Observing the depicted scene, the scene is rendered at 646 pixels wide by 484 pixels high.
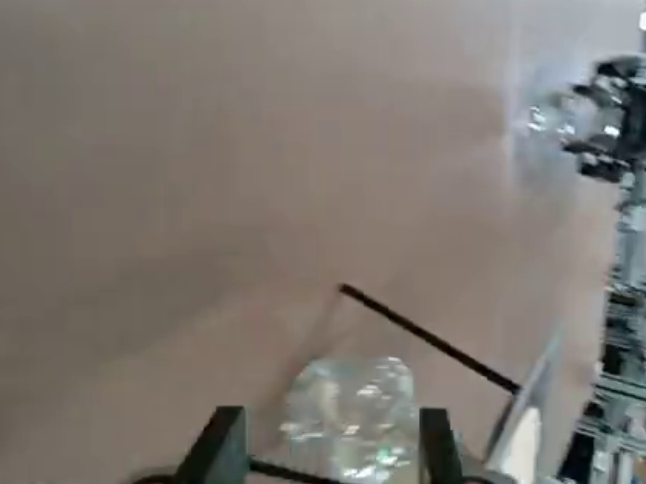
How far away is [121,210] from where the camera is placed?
23.0cm

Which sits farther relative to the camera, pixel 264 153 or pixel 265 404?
pixel 265 404

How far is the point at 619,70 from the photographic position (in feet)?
1.98

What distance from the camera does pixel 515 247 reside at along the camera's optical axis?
0.66 meters

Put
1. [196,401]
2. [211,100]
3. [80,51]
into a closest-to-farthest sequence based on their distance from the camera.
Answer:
[80,51]
[211,100]
[196,401]

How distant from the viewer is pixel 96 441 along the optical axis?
239mm

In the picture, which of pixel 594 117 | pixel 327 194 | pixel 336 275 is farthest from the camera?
pixel 594 117

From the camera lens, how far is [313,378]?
348 mm

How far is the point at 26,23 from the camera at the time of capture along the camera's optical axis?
0.621ft

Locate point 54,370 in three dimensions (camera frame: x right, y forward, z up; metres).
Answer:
(-0.095, 0.219, -0.046)

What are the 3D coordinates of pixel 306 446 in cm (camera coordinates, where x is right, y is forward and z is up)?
(-0.9, 34.2, -11.6)

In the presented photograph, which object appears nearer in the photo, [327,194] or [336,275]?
[327,194]

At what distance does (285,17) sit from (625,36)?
0.89m

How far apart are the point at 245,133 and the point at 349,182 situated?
0.10m

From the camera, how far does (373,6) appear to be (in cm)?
34.3

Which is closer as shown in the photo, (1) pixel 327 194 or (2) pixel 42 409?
(2) pixel 42 409

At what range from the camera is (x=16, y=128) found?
193 mm

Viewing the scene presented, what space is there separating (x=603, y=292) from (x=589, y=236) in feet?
1.02

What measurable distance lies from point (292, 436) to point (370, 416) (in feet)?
0.16

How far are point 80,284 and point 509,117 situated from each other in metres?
0.46

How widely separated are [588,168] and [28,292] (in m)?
0.59

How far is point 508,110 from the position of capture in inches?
22.07

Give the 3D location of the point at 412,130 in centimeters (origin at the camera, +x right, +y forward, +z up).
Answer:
(6.2, 40.8, 7.7)
